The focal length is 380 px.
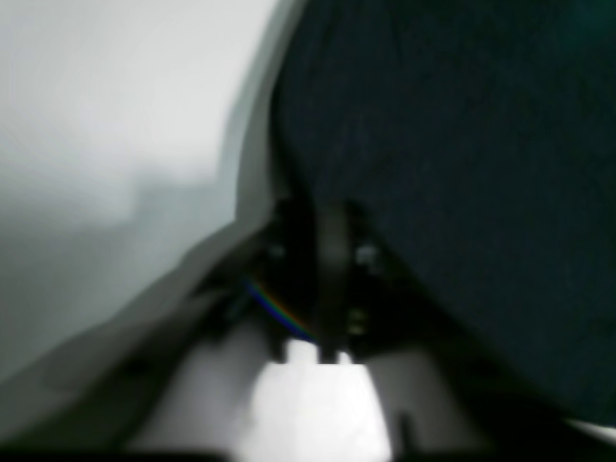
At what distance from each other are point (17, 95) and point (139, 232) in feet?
0.17

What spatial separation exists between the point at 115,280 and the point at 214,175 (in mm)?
43

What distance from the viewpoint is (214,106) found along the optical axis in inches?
4.93

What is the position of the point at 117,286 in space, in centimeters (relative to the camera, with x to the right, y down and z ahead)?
(-5.6, 1.6, 11.3)

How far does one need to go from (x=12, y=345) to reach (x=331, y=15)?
0.14 meters

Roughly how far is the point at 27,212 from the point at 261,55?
0.288 feet

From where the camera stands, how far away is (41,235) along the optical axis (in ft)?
0.35

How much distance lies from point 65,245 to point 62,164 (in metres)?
0.02

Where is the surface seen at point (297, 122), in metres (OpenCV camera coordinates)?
(-0.004, -0.037, 0.131)

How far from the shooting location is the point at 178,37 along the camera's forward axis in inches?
4.83

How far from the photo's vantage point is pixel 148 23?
120mm

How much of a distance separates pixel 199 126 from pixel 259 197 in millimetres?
30

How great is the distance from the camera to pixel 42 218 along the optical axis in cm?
10.8

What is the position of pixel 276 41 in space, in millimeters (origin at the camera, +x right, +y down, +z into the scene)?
(-11, -67, 135)

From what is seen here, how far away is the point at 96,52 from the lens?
4.54 inches

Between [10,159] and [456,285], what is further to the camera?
[456,285]

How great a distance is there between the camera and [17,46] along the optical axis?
0.359 ft

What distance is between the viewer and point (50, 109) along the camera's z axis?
11.0cm

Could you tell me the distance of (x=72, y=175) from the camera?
111 millimetres
